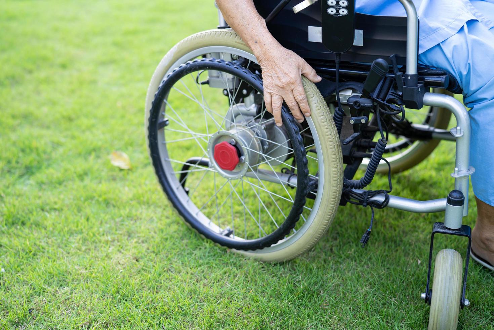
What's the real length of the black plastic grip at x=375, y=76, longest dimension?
0.09m
